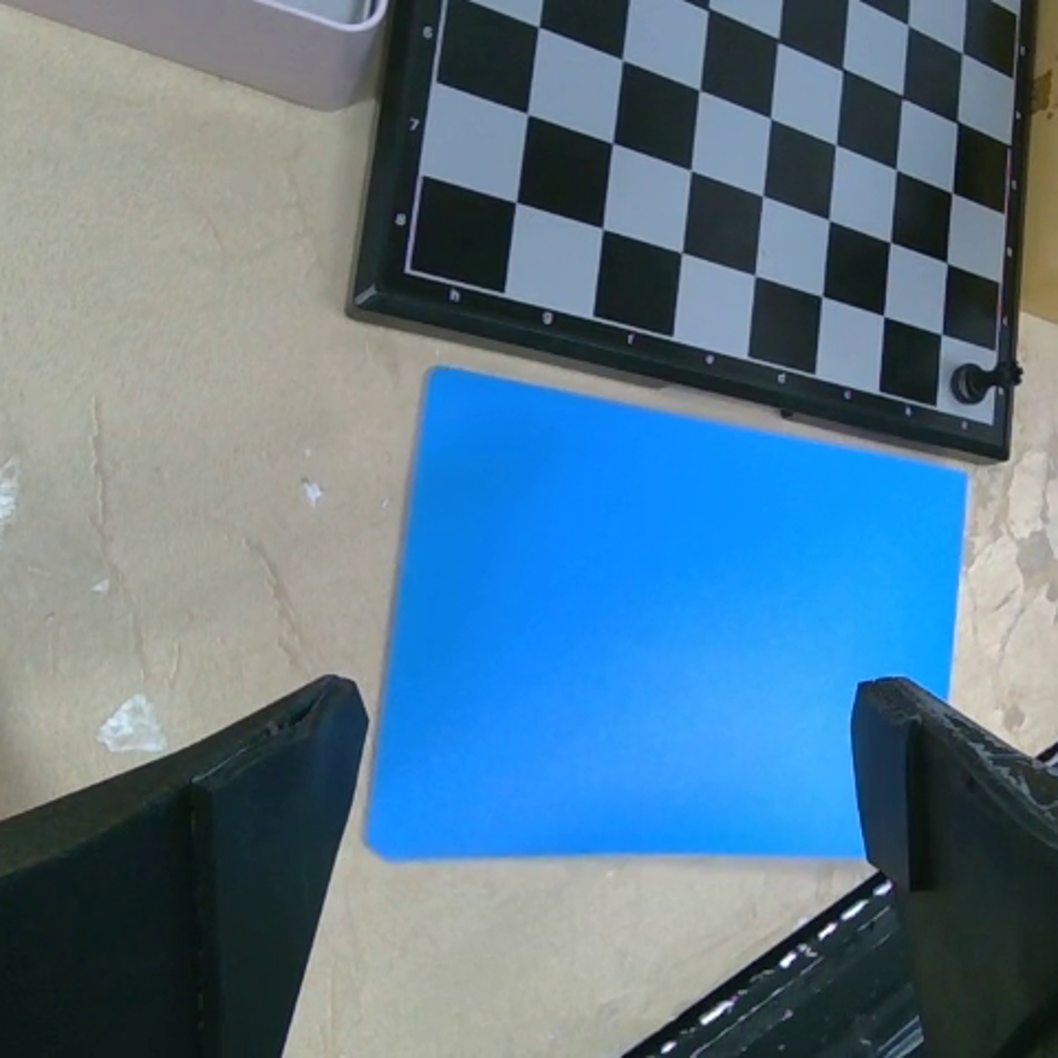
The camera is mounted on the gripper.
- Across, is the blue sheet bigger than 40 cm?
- No.
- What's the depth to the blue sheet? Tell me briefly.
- Estimated at 34.8 cm.
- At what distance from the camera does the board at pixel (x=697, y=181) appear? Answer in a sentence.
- That's 34.6 cm.
